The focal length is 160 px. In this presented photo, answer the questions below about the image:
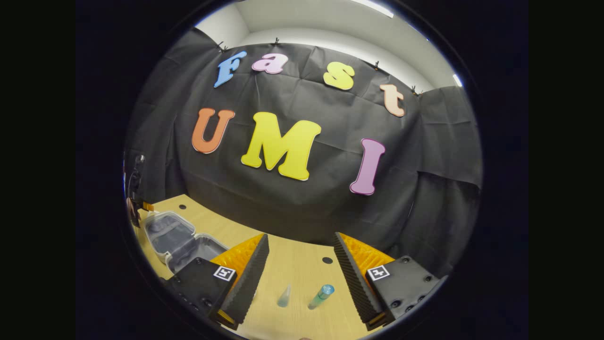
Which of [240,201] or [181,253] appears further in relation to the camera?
[240,201]

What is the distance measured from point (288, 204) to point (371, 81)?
3.261 ft

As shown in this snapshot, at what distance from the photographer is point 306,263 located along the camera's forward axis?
0.62 metres

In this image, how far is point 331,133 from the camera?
2.430 ft

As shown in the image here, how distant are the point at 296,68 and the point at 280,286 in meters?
1.24

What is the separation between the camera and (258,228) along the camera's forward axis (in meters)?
0.83

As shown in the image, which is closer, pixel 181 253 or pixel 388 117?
pixel 181 253

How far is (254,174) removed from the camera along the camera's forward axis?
775mm

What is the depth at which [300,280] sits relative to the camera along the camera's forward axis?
1.634 ft

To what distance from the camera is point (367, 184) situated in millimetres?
763

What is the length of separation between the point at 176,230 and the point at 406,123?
1327 mm

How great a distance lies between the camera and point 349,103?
71.9 centimetres

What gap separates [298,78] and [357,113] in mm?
412

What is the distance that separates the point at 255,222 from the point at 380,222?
73.7 cm

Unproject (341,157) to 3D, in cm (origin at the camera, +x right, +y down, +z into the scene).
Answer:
(21.2, -15.4, 75.2)

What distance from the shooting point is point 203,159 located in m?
0.80

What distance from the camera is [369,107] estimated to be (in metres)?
0.72

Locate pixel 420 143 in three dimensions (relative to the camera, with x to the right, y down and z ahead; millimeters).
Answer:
(815, -311, 780)

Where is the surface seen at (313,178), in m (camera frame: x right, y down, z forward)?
(0.069, -0.030, 0.771)

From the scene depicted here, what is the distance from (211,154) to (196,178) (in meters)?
0.20

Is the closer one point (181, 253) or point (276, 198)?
point (181, 253)
